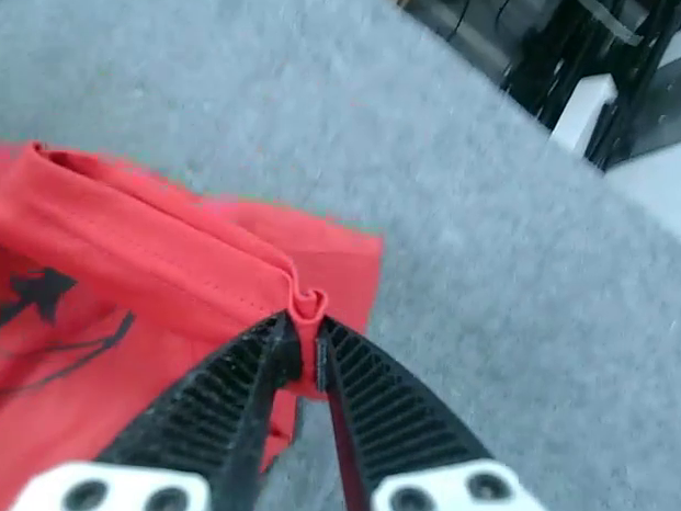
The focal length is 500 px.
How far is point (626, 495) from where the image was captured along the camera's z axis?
31.1cm

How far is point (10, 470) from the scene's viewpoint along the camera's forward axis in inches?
8.04

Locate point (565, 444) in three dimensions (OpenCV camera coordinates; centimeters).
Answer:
(13.5, 11.4, 30.4)

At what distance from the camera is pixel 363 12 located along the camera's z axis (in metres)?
0.305

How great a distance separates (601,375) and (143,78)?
32.3cm

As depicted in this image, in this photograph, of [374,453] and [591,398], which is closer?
[374,453]

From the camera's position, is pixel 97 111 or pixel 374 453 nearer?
pixel 374 453

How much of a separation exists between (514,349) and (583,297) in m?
0.060

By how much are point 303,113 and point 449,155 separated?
0.093m

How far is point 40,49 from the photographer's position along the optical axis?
0.256m

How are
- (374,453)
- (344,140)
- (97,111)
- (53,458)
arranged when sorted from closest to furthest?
(374,453), (53,458), (97,111), (344,140)

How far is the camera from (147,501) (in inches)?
2.82

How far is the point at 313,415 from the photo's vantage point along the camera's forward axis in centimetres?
26.7

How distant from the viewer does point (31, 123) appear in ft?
0.823

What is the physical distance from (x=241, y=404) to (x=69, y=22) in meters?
0.257

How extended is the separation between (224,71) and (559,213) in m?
0.224

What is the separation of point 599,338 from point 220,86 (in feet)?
0.909

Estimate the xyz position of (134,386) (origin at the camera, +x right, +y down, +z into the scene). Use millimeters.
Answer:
(-88, 56, 214)

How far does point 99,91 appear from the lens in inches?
10.29

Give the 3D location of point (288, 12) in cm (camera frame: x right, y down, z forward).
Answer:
(-3.0, -14.3, 29.3)

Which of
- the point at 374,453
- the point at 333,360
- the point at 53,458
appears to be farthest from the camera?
the point at 53,458

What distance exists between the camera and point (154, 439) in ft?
0.280

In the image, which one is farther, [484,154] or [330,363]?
[484,154]
